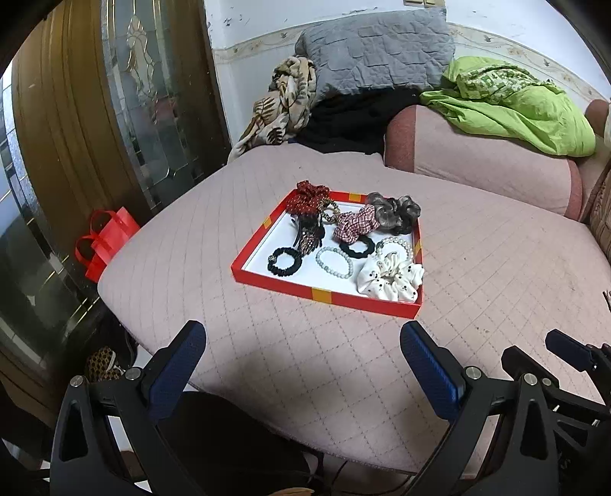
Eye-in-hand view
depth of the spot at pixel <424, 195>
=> The depth is 0.511 metres.
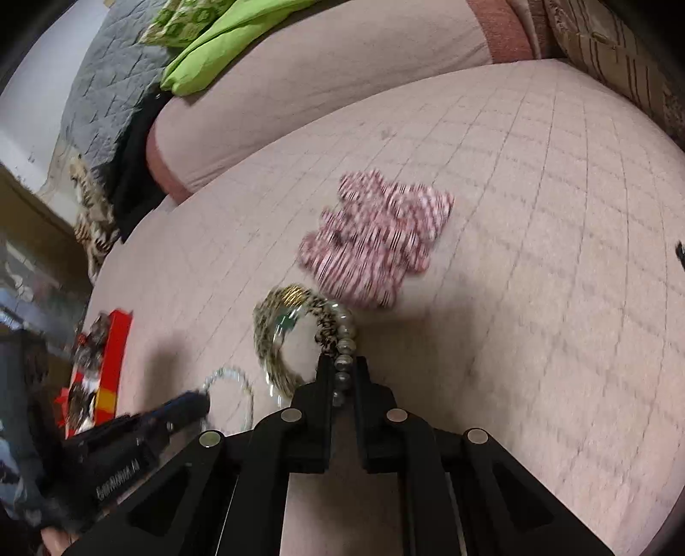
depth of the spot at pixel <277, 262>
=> The depth is 0.195 metres.
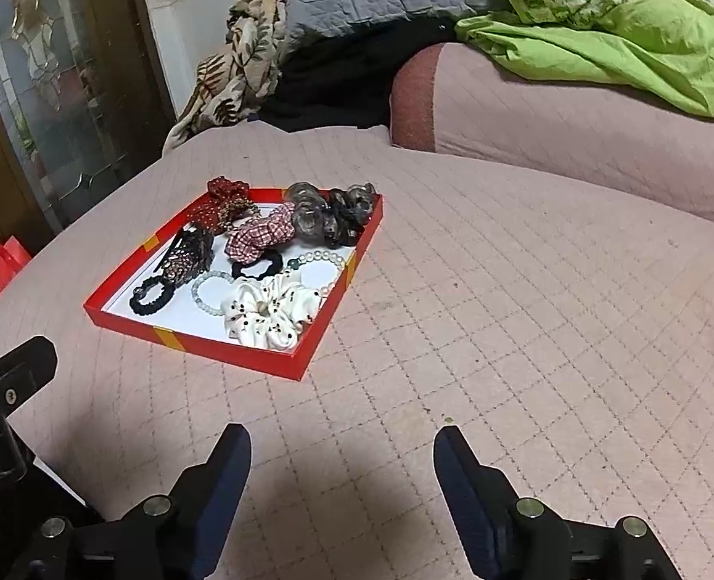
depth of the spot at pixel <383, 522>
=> The depth is 0.192 metres.
